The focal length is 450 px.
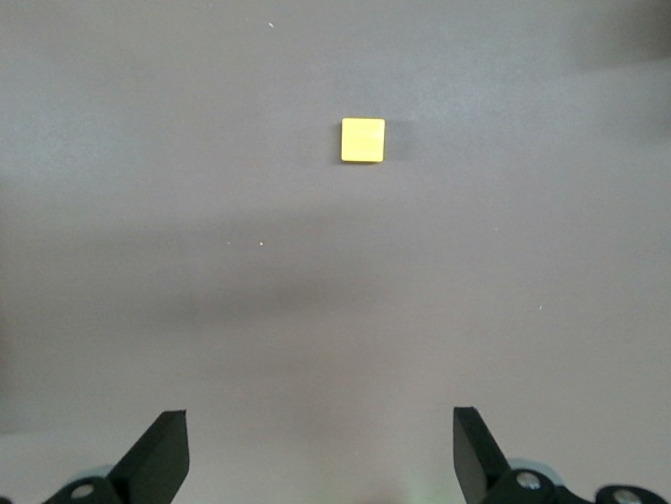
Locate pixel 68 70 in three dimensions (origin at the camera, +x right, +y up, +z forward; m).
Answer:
(-0.341, 0.232, 0.584)

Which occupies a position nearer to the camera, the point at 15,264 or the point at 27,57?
the point at 27,57

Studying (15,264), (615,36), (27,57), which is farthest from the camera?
(15,264)

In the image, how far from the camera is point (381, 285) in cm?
61.5

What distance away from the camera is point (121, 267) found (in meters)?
0.64

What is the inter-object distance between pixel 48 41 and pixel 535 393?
80.3 centimetres

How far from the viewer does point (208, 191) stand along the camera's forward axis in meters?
0.60

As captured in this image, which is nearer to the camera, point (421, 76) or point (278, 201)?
point (421, 76)

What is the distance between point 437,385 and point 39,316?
584 mm

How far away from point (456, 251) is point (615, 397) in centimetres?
31.8

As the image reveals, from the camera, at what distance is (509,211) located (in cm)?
58.1

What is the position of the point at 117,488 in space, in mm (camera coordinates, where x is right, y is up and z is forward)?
(-54, -59, 113)

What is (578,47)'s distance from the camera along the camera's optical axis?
532 millimetres

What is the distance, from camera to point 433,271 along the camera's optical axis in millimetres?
606

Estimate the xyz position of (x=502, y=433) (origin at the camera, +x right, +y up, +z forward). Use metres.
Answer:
(0.245, -0.267, 0.652)

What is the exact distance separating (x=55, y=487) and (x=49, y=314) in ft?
0.97

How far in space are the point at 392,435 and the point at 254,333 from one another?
0.835 feet

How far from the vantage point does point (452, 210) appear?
1.925ft

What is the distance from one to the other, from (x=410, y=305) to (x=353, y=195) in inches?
6.67

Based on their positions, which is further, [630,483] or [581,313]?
[630,483]

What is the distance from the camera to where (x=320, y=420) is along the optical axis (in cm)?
66.8

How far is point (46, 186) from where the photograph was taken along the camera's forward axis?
62.0 centimetres

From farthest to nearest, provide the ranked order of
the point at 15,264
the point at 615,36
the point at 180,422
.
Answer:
the point at 15,264
the point at 615,36
the point at 180,422
